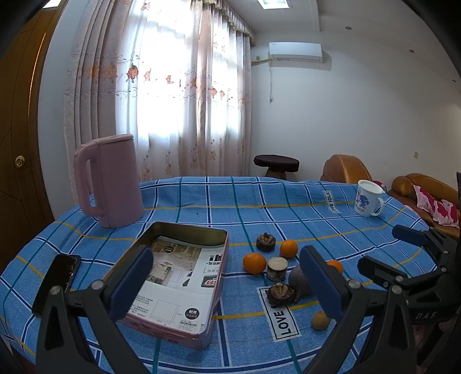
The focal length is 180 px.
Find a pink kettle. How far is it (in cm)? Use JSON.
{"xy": [111, 180], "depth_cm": 33.8}
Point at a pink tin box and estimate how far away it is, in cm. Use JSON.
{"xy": [184, 325], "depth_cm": 17.4}
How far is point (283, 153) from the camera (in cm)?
251.6
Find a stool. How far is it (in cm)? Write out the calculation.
Pixel: (277, 164)
Edges: (253, 162), (298, 170)
Apparent size = √((298 − 253)² + (170 − 162)²) = 46 px
Physical size ≈ 58.7 cm
Depth = focal length × physical size / apparent size = 180 × 58.7 / 46 = 229.7 cm
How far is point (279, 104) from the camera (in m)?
2.300
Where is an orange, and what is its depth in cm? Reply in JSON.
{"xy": [254, 262], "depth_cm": 26.0}
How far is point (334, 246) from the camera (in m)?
0.318
